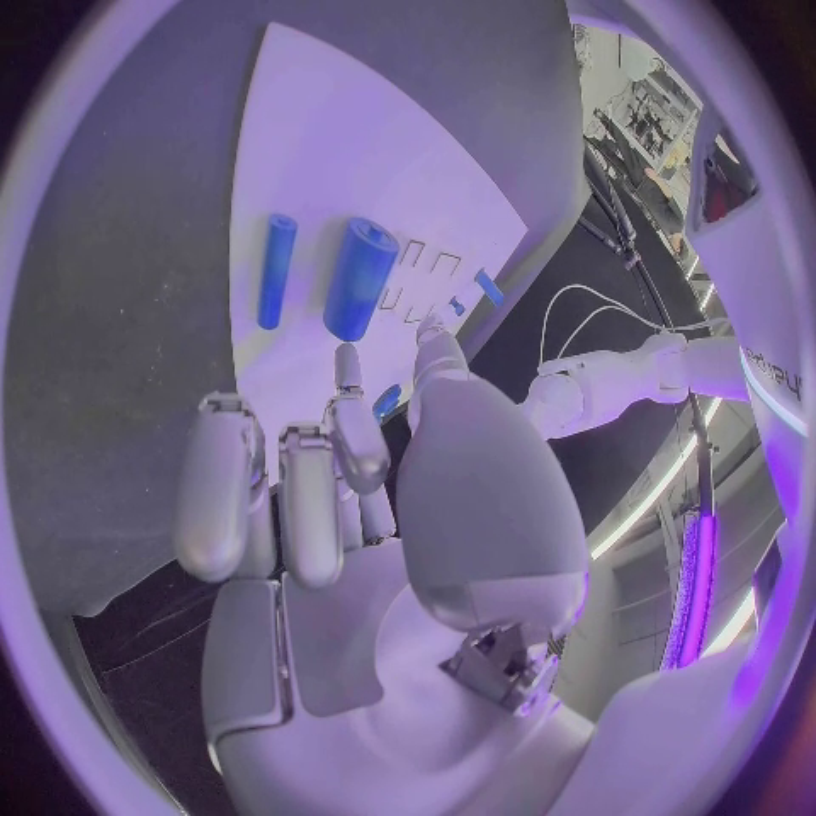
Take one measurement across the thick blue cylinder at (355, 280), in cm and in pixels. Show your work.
Real span ≈ 3.1 cm
Opposite edges: (333, 273), (384, 289)
Apparent span = √((384 - 333)² + (289 - 273)²) = 53 px
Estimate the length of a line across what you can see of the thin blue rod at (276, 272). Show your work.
Real span ≈ 4.9 cm
Opposite edges: (268, 329), (284, 216)
Apparent span = √((284 - 268)² + (329 - 216)²) = 114 px
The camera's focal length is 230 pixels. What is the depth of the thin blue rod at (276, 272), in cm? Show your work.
Distance from the camera = focal length × real span / apparent span = 230 × 4.9 / 114 = 9.9 cm
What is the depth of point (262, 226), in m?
0.085
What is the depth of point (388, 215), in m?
0.131
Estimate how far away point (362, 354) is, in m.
0.243
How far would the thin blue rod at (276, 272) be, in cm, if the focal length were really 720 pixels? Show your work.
Distance from the camera = focal length × real span / apparent span = 720 × 4.9 / 114 = 30.9 cm
